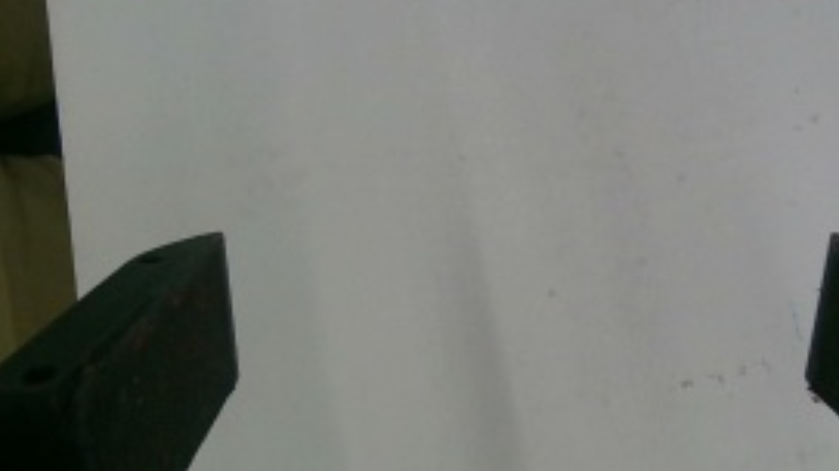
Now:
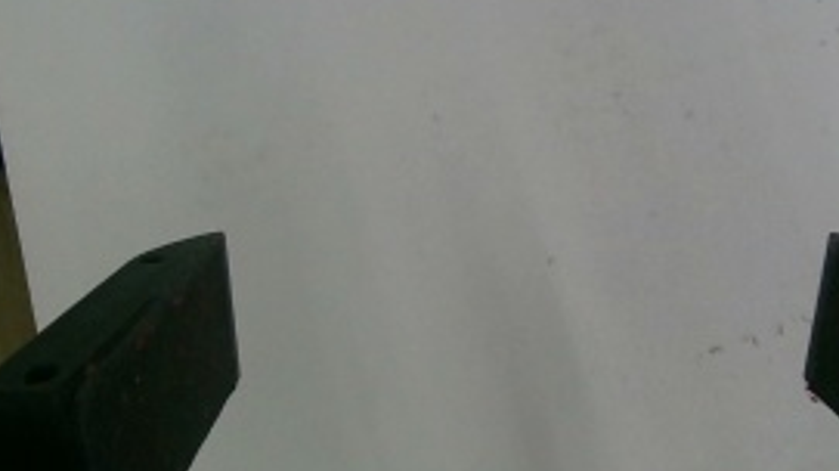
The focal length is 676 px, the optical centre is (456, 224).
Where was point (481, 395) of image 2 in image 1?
[481, 408]
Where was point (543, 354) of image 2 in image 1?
[538, 376]
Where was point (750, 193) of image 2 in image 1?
[727, 251]
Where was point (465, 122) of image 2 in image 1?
[487, 165]
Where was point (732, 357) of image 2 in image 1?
[701, 392]
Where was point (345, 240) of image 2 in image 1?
[371, 260]
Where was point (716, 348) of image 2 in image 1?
[688, 383]
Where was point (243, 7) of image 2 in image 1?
[295, 43]
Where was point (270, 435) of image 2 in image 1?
[289, 430]
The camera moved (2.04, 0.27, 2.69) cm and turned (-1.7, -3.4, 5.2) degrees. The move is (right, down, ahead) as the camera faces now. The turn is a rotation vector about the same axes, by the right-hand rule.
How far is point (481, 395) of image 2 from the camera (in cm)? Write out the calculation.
In image 1: (481, 408)
Lens distortion: small
With the camera's turn undone = (481, 408) rotated by (1.7, 3.4, -5.2) degrees = (537, 383)
Shift in x = 537 − 481 = 56 px
Pixels from centre = 537 − 456 = 81 px
Depth = (focal length × move right − pixels from centre × move ahead) / shift = (676 × 2.04 − 81 × 2.69) / 56 = (1379.04 − 217.89) / 56 = 1161.15 / 56 = 20.7 cm
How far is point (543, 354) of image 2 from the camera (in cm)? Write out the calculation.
In image 1: (538, 376)
Lens distortion: small
With the camera's turn undone = (538, 376) rotated by (1.7, 3.4, -5.2) degrees = (591, 347)
Shift in x = 591 − 543 = 48 px
Pixels from centre = 591 − 456 = 135 px
Depth = (focal length × move right − pixels from centre × move ahead) / shift = (676 × 2.04 − 135 × 2.69) / 48 = (1379.04 − 363.15) / 48 = 1015.89 / 48 = 21.2 cm
